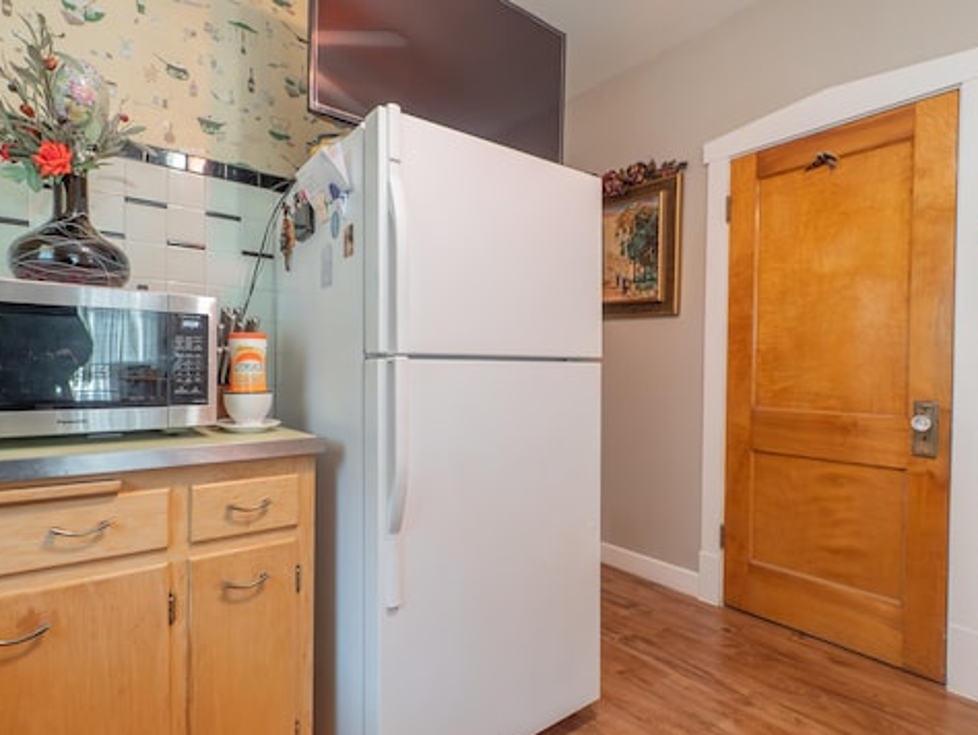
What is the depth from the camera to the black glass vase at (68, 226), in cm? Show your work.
Edges: (8, 261), (130, 262)
True size across the line of sight ≈ 29.0 cm
Size in the image = √((130 - 8)² + (262 - 261)²) = 122 px
Focal length ≈ 540 px
Depth = focal length × true size / size in the image = 540 × 29.0 / 122 = 128.4 cm
